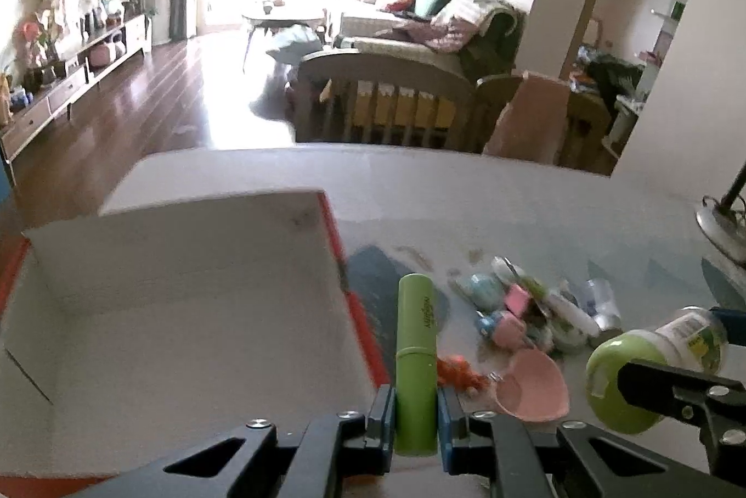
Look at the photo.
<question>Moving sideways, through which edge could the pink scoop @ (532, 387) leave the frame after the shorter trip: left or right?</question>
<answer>right</answer>
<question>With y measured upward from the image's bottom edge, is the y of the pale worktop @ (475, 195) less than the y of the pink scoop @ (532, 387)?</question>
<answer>no</answer>
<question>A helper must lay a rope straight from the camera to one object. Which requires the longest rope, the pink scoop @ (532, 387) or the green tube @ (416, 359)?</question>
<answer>the pink scoop</answer>
